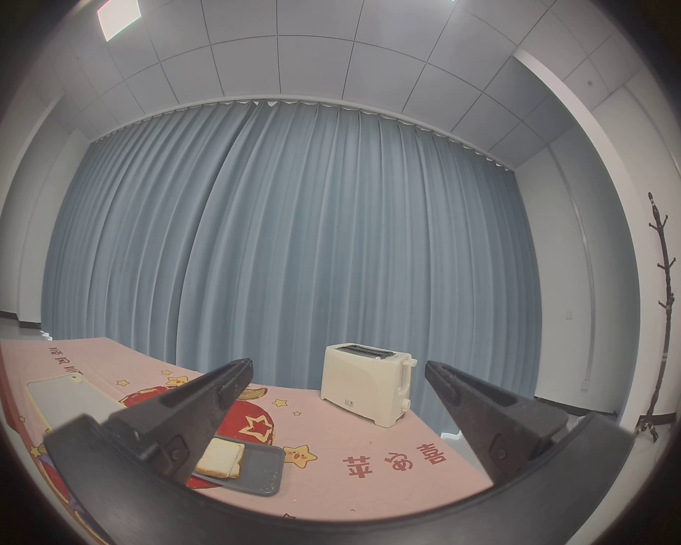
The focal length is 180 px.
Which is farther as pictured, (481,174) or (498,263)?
(481,174)

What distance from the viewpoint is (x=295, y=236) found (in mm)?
1162

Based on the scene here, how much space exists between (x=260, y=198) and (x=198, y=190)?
1.755 ft

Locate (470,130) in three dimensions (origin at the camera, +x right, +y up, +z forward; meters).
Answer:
(1.402, 1.542, 1.403)

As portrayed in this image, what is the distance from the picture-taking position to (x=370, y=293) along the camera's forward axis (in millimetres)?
1163

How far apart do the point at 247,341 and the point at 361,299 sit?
76.0 centimetres

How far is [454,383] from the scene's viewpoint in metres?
0.07

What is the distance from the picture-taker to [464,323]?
1.21m

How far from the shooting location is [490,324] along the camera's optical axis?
1.24m

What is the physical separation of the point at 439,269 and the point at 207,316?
63.72 inches

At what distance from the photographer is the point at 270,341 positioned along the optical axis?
1.05 meters

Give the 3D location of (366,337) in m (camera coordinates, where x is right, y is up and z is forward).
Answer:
(0.160, -0.410, 1.119)

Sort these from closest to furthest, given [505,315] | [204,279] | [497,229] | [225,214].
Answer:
1. [204,279]
2. [225,214]
3. [505,315]
4. [497,229]

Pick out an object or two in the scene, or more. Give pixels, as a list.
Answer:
- cream toaster [366,382]
- grey tray [264,473]

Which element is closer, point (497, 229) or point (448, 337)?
point (448, 337)

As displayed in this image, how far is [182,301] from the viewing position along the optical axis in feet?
3.18

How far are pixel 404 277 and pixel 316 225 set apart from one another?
0.68 meters

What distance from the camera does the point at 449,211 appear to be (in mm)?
1334
